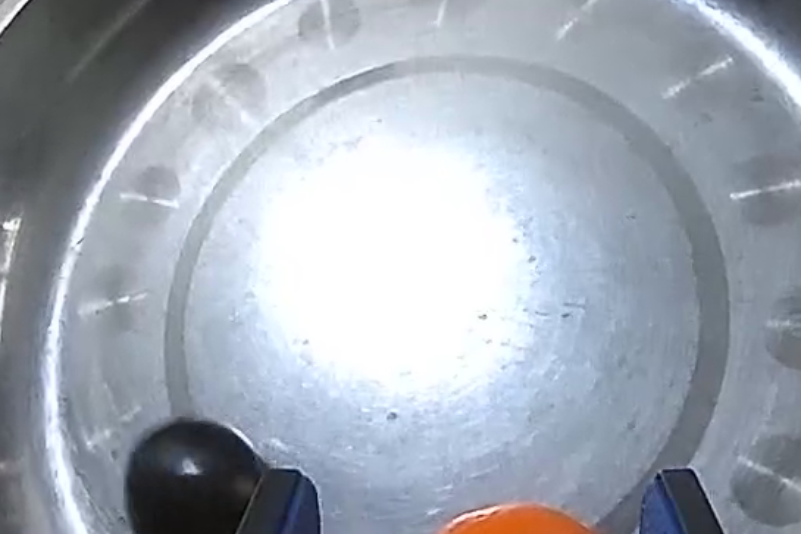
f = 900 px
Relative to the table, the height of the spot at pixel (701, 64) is zero centimetres.
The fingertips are three centimetres off the table.
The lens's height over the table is seventeen centimetres.
